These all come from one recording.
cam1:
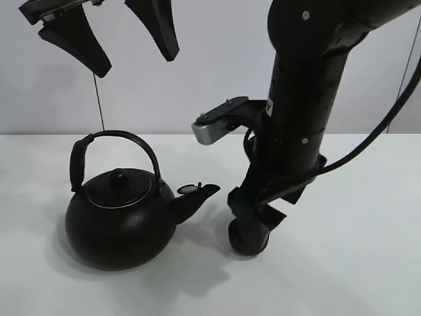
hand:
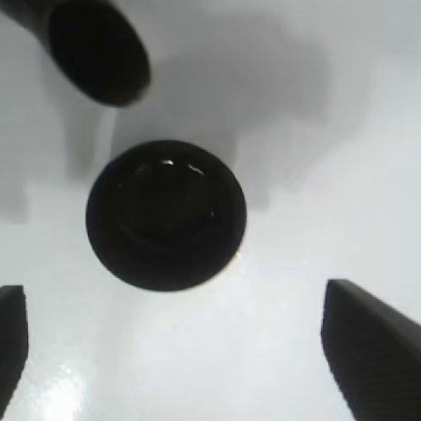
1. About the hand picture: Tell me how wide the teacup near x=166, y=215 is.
approximately 2.3 inches
